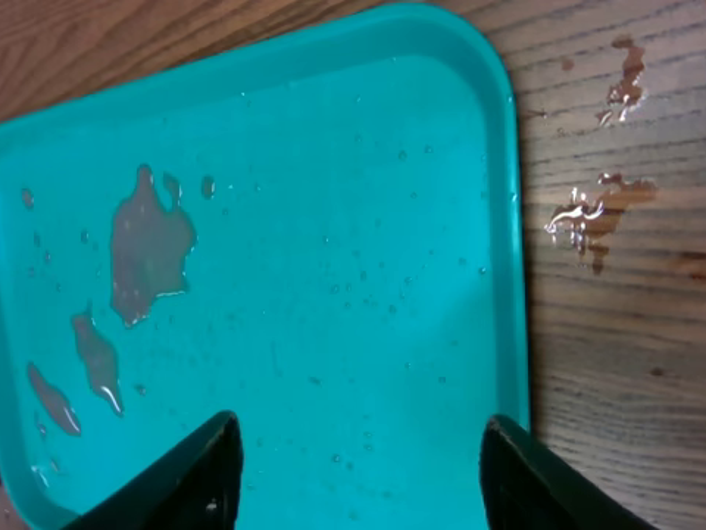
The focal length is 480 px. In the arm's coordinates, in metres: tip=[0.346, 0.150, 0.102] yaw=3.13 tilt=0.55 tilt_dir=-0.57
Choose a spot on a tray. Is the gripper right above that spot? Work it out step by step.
Tray: at (240, 220)
Spot straight below the gripper: (484, 316)
Offset right in the image ≈ -0.126 m
Offset up in the image ≈ 0.035 m
Image right, in the arm's axes = (cos(yaw), sin(yaw)) = (cos(3.13), sin(3.13)) = (-1.000, 0.012)
Image up, in the arm's axes = (-sin(yaw), cos(yaw)) = (-0.012, -1.000)
Move = offset right · image right + offset up · image up = -0.126 · (-1.000, 0.012) + 0.035 · (-0.012, -1.000) = (0.126, -0.037) m
New position = tip + move = (0.346, 0.150) + (0.126, -0.037) = (0.472, 0.113) m
Length of the move = √(0.126² + (-0.037)²) = 0.131 m
Lined up (within 0.02 m)? 0.131 ≥ 0.02, so no
